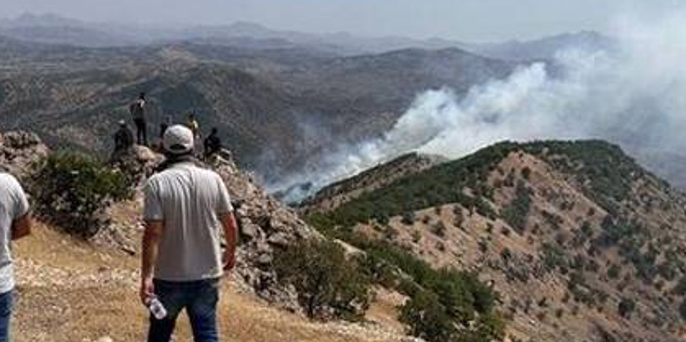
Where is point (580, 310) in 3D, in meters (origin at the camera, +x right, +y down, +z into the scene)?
(16.19, 9.50, 65.31)

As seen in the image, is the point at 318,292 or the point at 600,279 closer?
the point at 318,292

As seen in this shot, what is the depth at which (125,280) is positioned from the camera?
1762 cm

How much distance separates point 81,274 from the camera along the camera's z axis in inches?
712

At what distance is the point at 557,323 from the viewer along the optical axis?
5936cm

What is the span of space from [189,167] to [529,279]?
58.8 metres

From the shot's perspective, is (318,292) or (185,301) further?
(318,292)

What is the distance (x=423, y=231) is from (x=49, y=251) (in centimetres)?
4178

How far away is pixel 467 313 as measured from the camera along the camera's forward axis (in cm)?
3349

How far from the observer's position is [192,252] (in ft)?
29.6

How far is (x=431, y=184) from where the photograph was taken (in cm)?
7911

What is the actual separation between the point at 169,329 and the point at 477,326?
24.5 m

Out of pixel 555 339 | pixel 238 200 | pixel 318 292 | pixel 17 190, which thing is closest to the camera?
pixel 17 190

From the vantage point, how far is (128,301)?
1531 cm

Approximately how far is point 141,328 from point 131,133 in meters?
17.9

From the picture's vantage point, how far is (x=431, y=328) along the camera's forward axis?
2611 cm

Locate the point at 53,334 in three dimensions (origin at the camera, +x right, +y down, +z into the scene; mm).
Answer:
(-3860, 2185, 13170)

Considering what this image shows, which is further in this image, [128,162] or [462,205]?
[462,205]

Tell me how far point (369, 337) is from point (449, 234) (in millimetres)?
48016

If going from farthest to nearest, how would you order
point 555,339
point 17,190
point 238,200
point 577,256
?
point 577,256 → point 555,339 → point 238,200 → point 17,190

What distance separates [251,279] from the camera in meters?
24.6

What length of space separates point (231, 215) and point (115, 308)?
602cm

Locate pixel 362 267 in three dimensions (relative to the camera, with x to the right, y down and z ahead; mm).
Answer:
(745, 3624, 36334)
